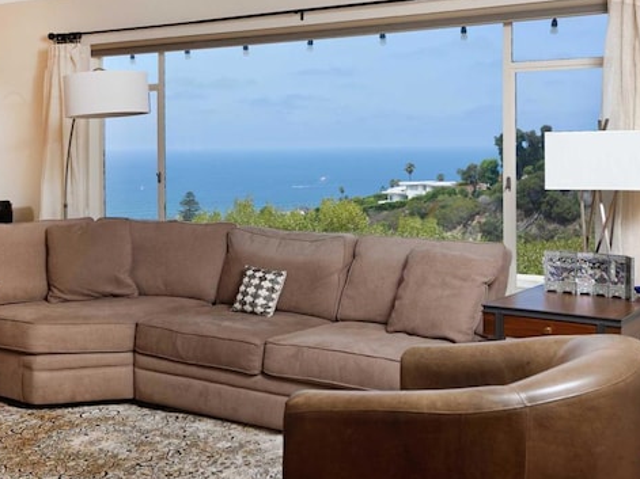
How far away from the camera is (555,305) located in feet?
12.7

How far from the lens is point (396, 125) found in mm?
5423

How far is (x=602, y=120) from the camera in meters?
4.43

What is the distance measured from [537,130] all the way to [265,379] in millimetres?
1938

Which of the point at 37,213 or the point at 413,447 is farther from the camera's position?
the point at 37,213

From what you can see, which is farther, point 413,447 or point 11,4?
point 11,4

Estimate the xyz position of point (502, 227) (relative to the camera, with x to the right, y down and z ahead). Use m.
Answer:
(0.98, -0.07, 4.95)

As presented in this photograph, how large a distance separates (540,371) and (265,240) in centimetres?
272

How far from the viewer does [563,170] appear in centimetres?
397

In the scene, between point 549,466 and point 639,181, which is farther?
point 639,181

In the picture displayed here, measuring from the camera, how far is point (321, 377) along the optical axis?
4.03m

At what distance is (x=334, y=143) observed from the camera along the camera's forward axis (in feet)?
18.6

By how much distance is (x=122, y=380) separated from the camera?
466 cm

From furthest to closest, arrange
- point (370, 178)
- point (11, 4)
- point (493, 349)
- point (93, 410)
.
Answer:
1. point (11, 4)
2. point (370, 178)
3. point (93, 410)
4. point (493, 349)

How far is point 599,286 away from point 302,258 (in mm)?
1520

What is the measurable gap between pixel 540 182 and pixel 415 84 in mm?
982

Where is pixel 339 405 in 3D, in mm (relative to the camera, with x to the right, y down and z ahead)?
(43, 380, 2100)

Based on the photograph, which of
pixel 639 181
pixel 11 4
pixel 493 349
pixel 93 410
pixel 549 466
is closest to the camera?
pixel 549 466

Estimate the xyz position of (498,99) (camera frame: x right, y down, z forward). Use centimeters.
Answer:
(96, -76, 498)

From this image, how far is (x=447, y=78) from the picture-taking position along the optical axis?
17.0 ft

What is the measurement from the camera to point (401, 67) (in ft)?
17.6

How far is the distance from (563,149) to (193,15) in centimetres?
282

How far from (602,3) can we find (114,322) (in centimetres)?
289
